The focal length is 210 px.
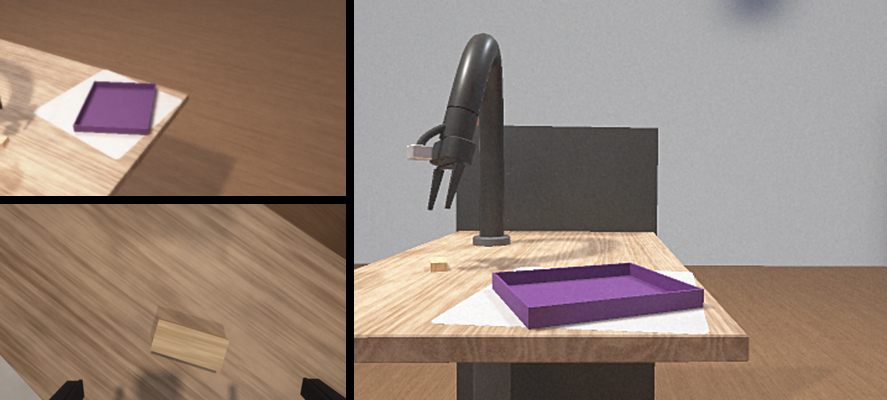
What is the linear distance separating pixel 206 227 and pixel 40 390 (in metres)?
0.220

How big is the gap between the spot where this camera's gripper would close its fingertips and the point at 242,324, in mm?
118

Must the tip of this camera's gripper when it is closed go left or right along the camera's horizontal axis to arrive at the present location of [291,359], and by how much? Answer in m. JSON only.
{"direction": "right", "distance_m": 0.097}

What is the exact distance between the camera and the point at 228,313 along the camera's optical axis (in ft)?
0.618

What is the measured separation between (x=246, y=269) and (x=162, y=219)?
91 millimetres

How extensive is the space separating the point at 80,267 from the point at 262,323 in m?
0.177

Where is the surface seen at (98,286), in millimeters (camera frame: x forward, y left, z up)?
(197, 70, 14)

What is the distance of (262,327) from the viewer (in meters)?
0.186

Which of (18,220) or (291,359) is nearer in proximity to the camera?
(291,359)

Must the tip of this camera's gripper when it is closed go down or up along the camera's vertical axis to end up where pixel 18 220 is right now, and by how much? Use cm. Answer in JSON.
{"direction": "up", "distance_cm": 11.5}

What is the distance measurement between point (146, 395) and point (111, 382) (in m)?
0.035

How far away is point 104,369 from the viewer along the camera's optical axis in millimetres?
195

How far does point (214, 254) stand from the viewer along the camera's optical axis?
191mm

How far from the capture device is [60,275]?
0.658 ft

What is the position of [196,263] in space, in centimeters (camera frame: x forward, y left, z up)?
(19.2, -2.2, 3.6)

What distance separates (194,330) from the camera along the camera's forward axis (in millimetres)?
174

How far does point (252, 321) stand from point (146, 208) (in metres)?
0.144

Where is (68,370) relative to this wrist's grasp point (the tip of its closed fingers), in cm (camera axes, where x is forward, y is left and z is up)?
(11.4, 10.8, -3.1)

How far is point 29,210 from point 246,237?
21.2cm

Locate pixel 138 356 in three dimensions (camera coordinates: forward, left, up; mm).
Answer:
(193, 32, -51)

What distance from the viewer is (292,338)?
0.184 m

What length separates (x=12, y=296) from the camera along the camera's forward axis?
0.667ft

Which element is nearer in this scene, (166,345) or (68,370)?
(166,345)

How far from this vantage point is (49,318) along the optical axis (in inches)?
7.88
